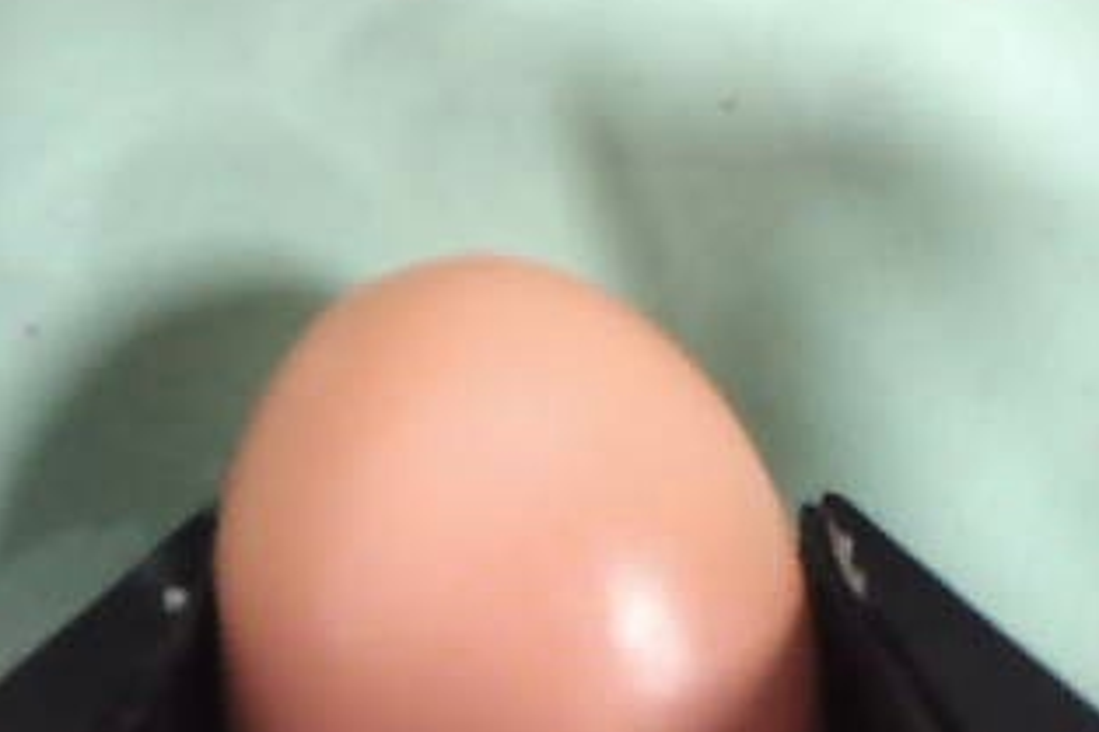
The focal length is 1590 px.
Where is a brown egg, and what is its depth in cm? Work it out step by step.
Position in the image: (512, 583)
Opposite edges: (225, 635), (806, 635)
Apparent span = 806 − 225 = 581 px
Physical span ≈ 3.9 cm
Depth = focal length × physical span / apparent span = 1590 × 3.9 / 581 = 10.7 cm
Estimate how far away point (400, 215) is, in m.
0.137
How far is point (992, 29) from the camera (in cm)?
11.8
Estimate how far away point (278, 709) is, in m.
0.103
